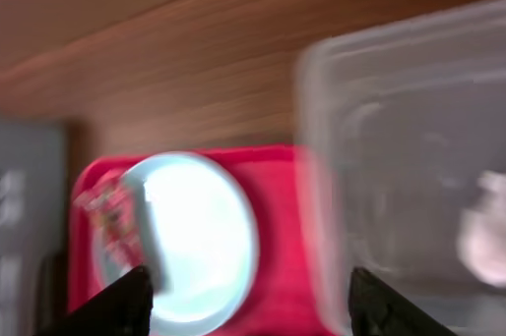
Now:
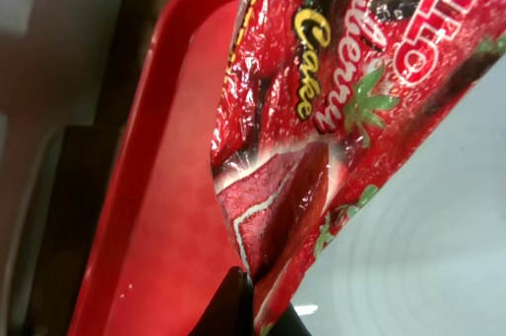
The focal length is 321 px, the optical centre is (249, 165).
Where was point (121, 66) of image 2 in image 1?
[69, 214]
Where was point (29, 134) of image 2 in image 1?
[29, 260]
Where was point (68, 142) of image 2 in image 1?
[53, 260]
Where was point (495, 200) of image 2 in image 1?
[218, 223]
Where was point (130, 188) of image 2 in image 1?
[81, 272]
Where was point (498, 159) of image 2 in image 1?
[211, 205]
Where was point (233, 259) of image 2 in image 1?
hidden
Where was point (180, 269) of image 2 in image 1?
hidden
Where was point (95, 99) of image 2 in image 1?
[61, 234]
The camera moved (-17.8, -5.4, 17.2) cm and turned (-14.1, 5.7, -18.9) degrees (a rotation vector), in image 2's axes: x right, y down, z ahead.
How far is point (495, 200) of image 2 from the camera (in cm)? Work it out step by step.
Same point in image 1: (218, 223)
Lens distortion: small
Without the rotation = (218, 223) rotated by (14.1, -5.7, 18.9) degrees = (182, 126)
Parallax in x = 182 - 495 = -313 px
Pixels from centre = 182 - 249 = -67 px
Depth = (focal length × move right - pixels from centre × move ahead) / parallax = (321 × (-17.8) - (-67) × 17.2) / (-313) = (-5713.8 - (-1152.4)) / (-313) = -4561.4 / (-313) = 14.6 cm
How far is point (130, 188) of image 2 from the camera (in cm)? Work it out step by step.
Same point in image 1: (81, 272)
Lens distortion: small
Without the rotation = (81, 272) rotated by (14.1, -5.7, 18.9) degrees = (30, 128)
Parallax in x = 30 - 130 = -100 px
Pixels from centre = 30 - 249 = -219 px
Depth = (focal length × move right - pixels from centre × move ahead) / parallax = (321 × (-17.8) - (-219) × 17.2) / (-100) = (-5713.8 - (-3766.8)) / (-100) = -1947 / (-100) = 19.5 cm
